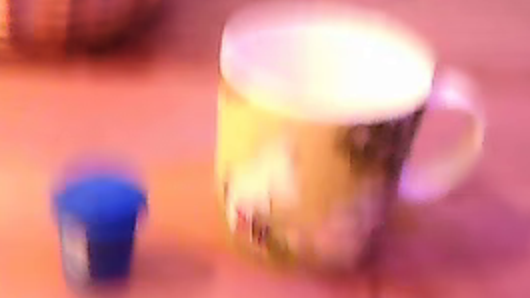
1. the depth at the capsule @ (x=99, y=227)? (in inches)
12.4 in
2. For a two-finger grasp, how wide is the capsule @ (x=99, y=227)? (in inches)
1.1 in
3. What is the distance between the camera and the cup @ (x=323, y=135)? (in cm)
31.9 cm
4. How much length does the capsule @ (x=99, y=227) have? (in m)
0.045 m
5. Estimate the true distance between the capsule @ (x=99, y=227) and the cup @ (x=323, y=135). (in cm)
8.5 cm
